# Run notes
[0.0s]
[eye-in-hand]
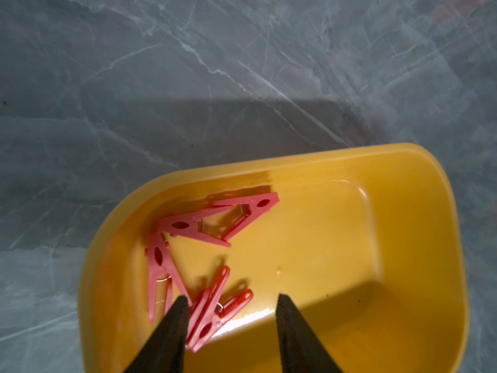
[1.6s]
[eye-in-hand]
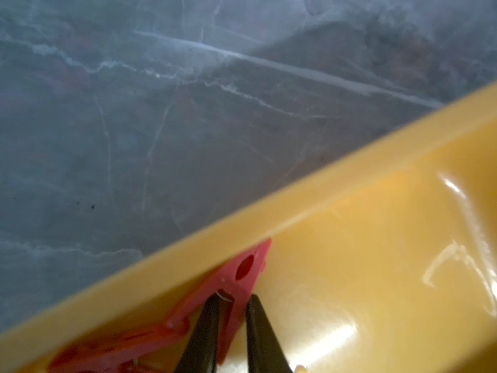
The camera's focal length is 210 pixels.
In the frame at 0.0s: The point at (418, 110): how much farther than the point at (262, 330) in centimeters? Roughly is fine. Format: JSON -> {"result_cm": 10}
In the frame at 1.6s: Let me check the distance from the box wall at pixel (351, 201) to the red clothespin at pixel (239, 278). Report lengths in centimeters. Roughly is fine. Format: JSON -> {"result_cm": 6}
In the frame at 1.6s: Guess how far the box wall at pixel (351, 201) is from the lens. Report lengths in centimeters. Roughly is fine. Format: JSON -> {"result_cm": 11}
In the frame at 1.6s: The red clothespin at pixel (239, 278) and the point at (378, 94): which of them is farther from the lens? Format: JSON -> {"result": "point at (378, 94)"}
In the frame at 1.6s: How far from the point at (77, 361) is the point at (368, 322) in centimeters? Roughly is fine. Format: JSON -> {"result_cm": 13}
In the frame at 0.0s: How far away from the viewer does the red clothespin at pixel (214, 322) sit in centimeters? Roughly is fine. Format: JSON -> {"result_cm": 15}
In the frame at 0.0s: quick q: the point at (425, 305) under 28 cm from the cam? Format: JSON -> {"result": true}
